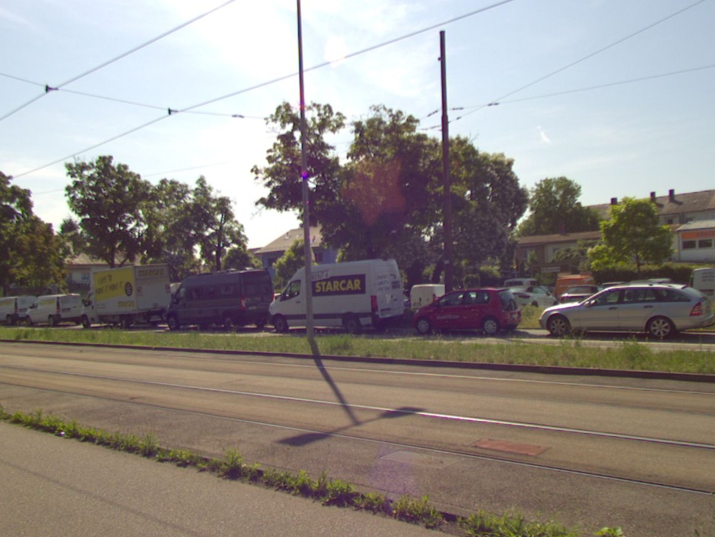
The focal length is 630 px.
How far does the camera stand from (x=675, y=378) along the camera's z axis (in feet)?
31.7

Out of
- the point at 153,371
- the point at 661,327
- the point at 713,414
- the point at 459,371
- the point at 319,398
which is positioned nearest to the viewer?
the point at 713,414

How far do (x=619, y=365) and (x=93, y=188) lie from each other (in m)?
35.0

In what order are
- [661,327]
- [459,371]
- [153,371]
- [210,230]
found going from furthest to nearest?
1. [210,230]
2. [661,327]
3. [153,371]
4. [459,371]

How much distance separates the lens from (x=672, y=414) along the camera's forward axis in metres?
7.29

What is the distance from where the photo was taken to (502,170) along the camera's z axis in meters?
52.2

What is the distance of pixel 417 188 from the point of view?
82.9 ft

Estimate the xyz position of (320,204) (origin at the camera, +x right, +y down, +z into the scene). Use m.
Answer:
(-1.66, -2.69, 27.86)

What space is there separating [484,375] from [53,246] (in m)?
41.1

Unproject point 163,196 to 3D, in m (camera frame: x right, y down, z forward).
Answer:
(-9.79, -3.52, 31.46)

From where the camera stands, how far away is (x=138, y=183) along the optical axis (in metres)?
36.5

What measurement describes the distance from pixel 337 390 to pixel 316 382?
102cm

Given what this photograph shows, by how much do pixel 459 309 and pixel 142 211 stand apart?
710 inches

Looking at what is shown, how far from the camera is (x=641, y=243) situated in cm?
4232

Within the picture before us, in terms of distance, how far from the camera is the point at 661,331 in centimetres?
1748

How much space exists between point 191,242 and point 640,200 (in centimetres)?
2928

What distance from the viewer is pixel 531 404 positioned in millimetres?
8088

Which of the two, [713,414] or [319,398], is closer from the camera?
[713,414]

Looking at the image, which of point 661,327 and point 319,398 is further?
point 661,327

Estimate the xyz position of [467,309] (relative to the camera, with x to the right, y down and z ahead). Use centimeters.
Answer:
(353, 129, 2077)

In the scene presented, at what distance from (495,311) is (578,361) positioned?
952 cm

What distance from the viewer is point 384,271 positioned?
76.0 ft

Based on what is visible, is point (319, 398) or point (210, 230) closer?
point (319, 398)
